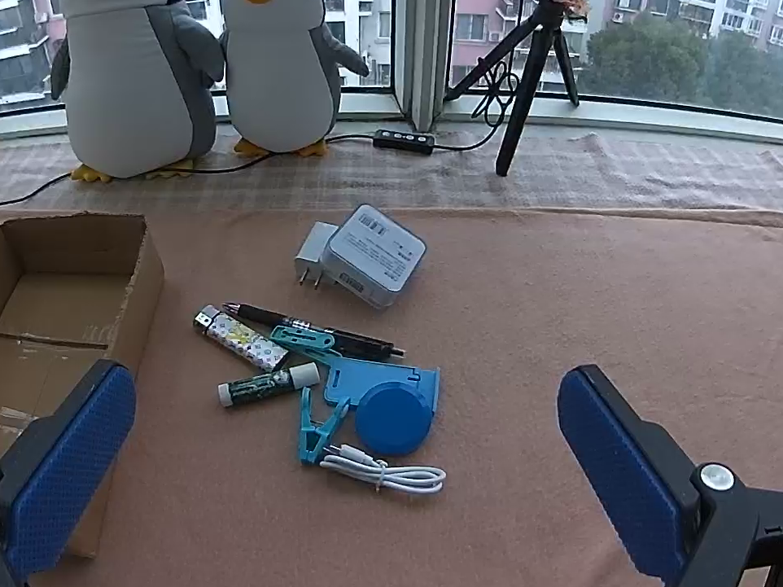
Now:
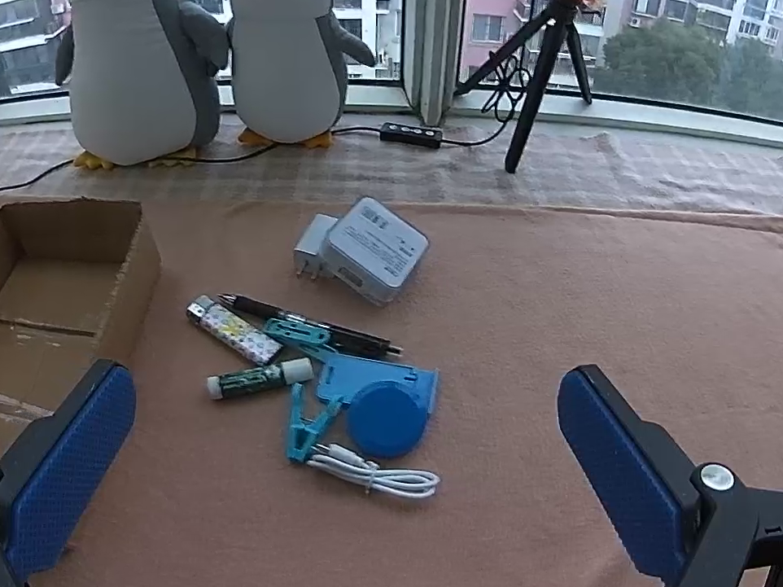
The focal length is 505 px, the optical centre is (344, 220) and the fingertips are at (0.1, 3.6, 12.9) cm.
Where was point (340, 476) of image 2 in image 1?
[352, 475]
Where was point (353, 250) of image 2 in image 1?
[353, 256]
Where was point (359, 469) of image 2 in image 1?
[370, 467]
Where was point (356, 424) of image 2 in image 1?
[364, 425]
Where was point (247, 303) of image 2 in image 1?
[251, 311]
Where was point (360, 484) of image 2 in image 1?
[371, 482]
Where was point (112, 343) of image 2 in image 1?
[122, 354]
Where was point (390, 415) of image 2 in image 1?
[396, 415]
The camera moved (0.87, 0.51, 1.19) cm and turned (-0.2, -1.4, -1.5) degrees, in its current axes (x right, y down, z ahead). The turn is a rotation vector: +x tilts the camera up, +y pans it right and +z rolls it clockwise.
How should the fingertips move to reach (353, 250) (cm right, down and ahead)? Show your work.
In image 1: (353, 256)
Lens distortion: small
Without the rotation = (353, 256) rotated by (0.2, 1.4, 1.5) degrees = (364, 255)
Shift in x = 364 - 353 = 11 px
Pixels from centre = 364 - 344 = 20 px
Depth = (focal length · move right - pixels from centre · move ahead) / shift = (505 · 0.87 - 20 · 1.19) / 11 = (439.35 - 23.8) / 11 = 415.55 / 11 = 37.8 cm
Right of the camera = (x - centre x) · depth / focal length = (353 - 344) · 37.8 / 505 = 0.7 cm
Down from the camera = (y - centre y) · depth / focal length = (250 - 220) · 37.8 / 505 = 2.2 cm
Offset = (right, down, depth) - fingertips = (0.7, 2.2, 37.8) - (0.1, 3.6, 12.9) = (0.6, -1.4, 24.9) cm
Would closing now pinch that exact spot? no
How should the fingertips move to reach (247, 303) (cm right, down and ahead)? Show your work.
In image 1: (251, 311)
Lens distortion: small
Without the rotation = (251, 311) rotated by (0.2, 1.4, 1.5) degrees = (261, 307)
Shift in x = 261 - 247 = 14 px
Pixels from centre = 261 - 344 = -83 px
Depth = (focal length · move right - pixels from centre · move ahead) / shift = (505 · 0.87 - (-83) · 1.19) / 14 = (439.35 - (-98.77)) / 14 = 538.12 / 14 = 38.4 cm
Right of the camera ≈ -7.6 cm
Down from the camera ≈ 6.4 cm
Offset = (right, down, depth) - fingertips = (-7.6, 6.4, 38.4) - (0.1, 3.6, 12.9) = (-7.7, 2.8, 25.5) cm
Would closing now pinch that exact spot? no
